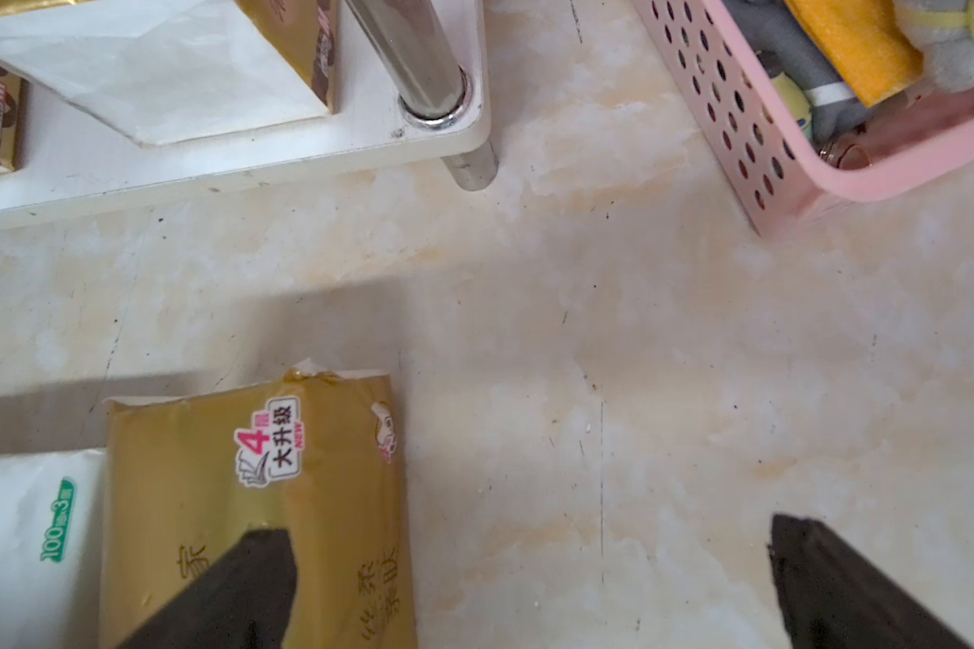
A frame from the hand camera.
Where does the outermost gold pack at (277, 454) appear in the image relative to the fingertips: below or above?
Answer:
above
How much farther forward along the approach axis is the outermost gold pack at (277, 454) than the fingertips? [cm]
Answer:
~6.4 centimeters
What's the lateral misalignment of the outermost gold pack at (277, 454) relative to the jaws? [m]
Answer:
0.083 meters left
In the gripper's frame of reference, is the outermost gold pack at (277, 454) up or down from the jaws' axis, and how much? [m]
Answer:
0.039 meters down
